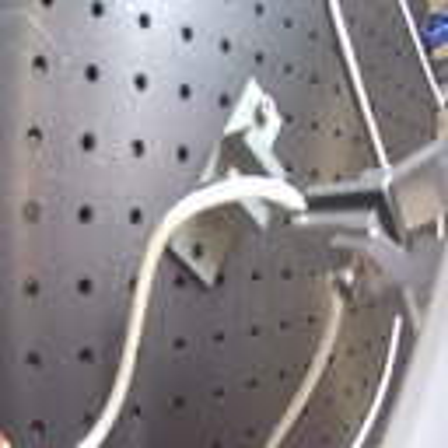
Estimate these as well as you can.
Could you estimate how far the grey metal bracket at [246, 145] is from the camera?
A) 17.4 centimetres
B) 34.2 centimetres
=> A) 17.4 centimetres
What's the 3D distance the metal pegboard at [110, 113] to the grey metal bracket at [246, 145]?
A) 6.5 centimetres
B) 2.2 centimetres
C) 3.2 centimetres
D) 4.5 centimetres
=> A) 6.5 centimetres
